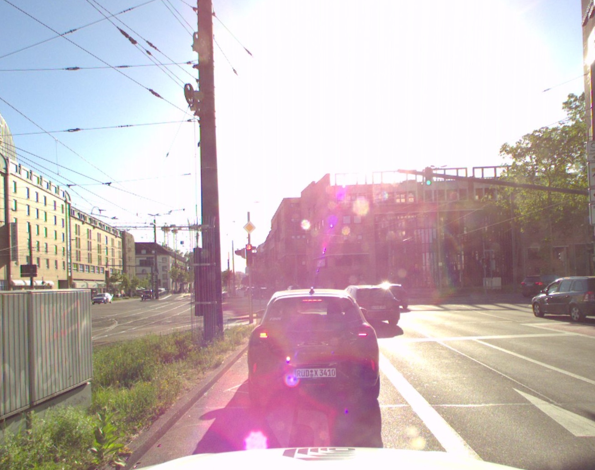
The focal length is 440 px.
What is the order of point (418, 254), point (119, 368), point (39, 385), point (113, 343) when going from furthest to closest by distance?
1. point (418, 254)
2. point (113, 343)
3. point (119, 368)
4. point (39, 385)

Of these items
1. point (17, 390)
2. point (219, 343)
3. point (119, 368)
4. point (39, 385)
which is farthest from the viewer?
point (219, 343)

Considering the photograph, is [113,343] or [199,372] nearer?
[199,372]

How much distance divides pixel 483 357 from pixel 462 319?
8.72 metres

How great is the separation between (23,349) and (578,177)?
49.7 metres

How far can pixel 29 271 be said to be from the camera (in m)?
64.5

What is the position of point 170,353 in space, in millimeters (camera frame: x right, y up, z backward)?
(-2775, -2602, -9614)

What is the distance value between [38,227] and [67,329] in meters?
84.0

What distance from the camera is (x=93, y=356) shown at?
5.29m

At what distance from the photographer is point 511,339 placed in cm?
1088

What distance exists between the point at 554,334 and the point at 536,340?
58.3 inches

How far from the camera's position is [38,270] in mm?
76435

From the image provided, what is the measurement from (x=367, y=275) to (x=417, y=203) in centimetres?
1460

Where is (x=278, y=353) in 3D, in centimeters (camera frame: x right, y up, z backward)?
(-23, -146, -537)

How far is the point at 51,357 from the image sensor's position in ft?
14.7

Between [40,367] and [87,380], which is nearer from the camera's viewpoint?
[40,367]

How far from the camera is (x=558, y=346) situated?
30.9 feet

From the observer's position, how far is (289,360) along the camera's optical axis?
16.9 feet

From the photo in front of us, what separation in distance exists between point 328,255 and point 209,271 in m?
65.7

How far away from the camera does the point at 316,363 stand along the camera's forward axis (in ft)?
16.9

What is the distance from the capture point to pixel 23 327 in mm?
4083

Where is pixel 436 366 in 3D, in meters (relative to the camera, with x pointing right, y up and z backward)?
(2.49, -2.34, -7.65)
